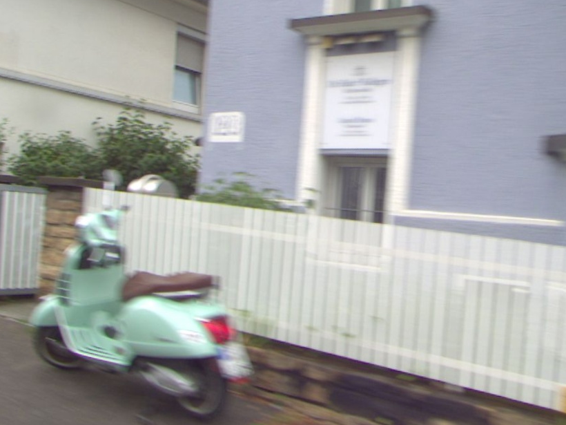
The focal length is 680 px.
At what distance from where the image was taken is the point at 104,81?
14.3 meters

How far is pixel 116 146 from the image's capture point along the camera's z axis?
13.5 metres

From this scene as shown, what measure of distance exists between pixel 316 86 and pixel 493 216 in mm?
2326

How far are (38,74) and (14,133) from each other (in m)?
1.18

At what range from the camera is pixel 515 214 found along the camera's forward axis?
18.6 feet

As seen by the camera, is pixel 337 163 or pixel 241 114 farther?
pixel 241 114

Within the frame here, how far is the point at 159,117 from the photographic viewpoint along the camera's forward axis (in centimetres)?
1522

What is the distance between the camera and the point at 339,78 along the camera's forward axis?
6.90m

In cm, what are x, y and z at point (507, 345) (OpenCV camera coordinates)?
(132, 75, 384)

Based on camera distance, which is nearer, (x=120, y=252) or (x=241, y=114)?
(x=120, y=252)

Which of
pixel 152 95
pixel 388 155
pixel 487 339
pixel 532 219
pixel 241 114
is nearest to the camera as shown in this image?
pixel 487 339

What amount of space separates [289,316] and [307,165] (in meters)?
2.52

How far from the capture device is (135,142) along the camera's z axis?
1375cm

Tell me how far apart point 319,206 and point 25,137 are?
754 cm

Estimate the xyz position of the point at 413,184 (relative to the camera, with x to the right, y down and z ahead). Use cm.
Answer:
(123, -26, 628)

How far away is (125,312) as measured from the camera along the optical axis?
473 cm

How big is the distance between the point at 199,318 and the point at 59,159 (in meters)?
8.69

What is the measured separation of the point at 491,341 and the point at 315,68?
3927 mm

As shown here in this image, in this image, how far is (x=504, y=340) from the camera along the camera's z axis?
4567mm

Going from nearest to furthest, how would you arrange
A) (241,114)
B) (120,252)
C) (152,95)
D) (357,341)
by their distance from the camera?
(357,341)
(120,252)
(241,114)
(152,95)

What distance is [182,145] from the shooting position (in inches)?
526

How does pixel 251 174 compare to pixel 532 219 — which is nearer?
pixel 532 219

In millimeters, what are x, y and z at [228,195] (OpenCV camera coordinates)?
(-479, -145, 6327)
